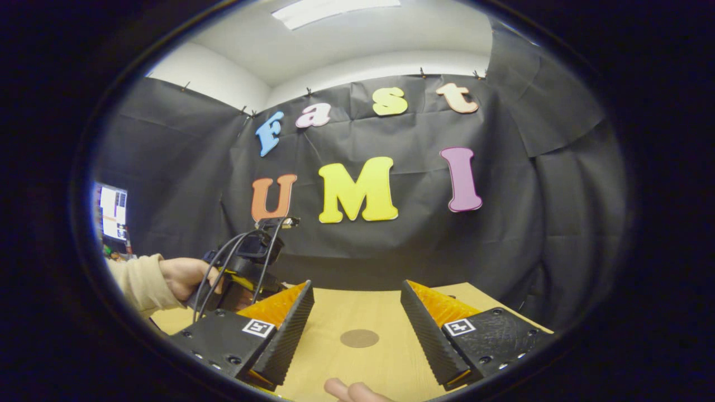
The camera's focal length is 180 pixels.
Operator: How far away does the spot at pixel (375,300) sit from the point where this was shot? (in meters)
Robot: 0.571 m.
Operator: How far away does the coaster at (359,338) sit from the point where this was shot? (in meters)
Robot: 0.331 m.
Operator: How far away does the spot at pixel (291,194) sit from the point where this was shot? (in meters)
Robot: 0.839 m.
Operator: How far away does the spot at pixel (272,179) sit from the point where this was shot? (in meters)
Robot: 0.905 m.
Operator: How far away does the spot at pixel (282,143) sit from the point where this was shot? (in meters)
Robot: 0.977 m.
